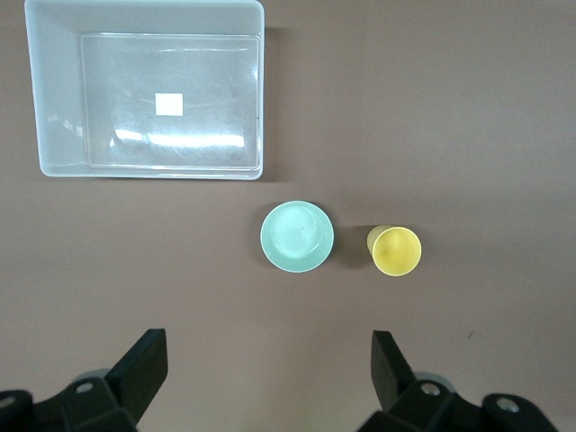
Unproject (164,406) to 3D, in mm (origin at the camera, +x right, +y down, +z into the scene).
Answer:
(-237, 350, 649)

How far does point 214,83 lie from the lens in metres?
0.565

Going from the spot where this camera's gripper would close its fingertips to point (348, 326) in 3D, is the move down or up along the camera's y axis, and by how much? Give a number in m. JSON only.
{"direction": "down", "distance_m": 0.130}

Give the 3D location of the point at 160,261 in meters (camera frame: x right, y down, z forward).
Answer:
(-0.227, 0.073, 0.607)

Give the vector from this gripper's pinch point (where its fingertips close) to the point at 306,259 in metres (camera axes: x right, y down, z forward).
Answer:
(0.037, 0.005, 0.429)

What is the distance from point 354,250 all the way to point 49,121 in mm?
513

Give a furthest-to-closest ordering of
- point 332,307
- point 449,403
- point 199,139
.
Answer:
1. point 332,307
2. point 199,139
3. point 449,403

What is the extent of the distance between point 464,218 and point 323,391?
1.327 ft

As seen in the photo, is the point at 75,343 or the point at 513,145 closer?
the point at 513,145

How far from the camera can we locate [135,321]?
623mm

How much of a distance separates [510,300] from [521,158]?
0.825ft

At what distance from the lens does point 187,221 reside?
598 millimetres

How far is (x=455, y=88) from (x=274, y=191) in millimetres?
343

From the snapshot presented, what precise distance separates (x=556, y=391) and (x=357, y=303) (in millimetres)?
417

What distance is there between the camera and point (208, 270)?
0.611m

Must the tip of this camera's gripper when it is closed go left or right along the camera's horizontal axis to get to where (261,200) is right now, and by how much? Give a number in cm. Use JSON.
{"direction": "left", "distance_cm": 4.0}

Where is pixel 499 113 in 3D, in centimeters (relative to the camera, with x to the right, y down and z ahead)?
(34.7, -17.7, 57.6)

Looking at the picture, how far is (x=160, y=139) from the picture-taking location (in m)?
0.578

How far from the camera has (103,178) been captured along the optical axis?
58.5 cm

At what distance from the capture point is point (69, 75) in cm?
53.9

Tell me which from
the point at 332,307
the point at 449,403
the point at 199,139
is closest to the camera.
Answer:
the point at 449,403

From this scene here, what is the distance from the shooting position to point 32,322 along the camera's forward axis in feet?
2.037

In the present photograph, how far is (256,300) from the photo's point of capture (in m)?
0.620

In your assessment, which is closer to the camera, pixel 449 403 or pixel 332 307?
pixel 449 403

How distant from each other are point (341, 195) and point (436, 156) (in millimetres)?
173

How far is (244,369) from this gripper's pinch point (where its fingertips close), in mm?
526

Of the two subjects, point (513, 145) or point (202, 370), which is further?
point (202, 370)
